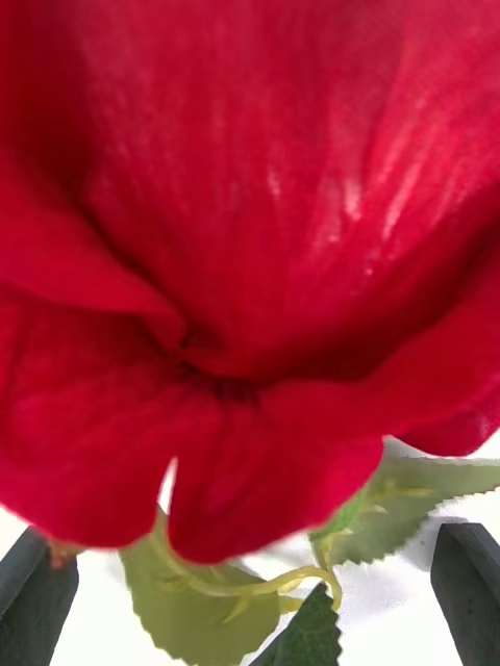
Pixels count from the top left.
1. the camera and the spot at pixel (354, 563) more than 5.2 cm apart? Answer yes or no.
Yes.
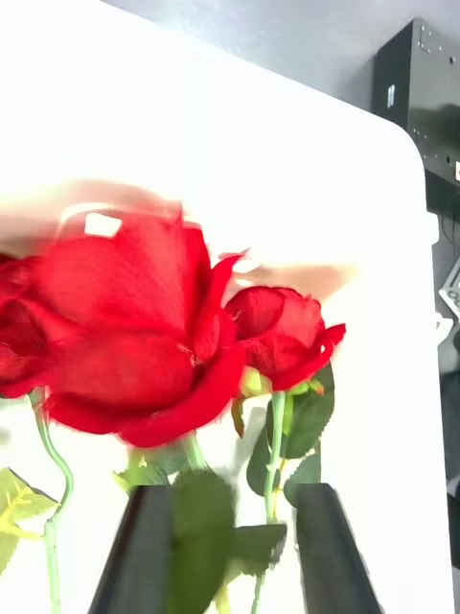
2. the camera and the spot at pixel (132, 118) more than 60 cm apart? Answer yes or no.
No.
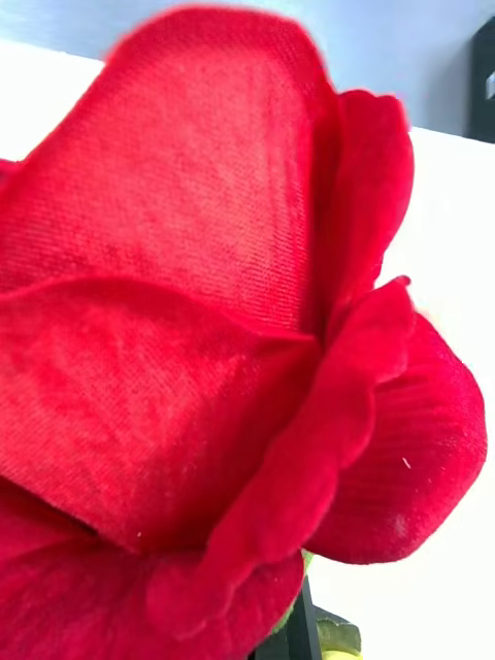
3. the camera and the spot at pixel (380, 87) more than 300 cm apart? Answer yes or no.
No.
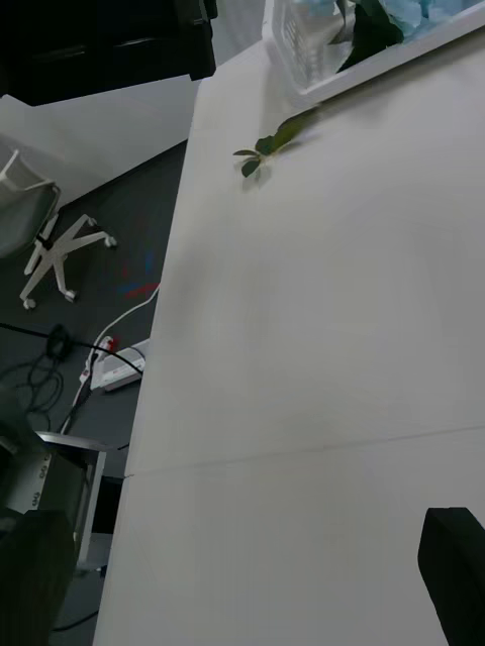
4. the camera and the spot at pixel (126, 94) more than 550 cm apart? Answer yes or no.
No.
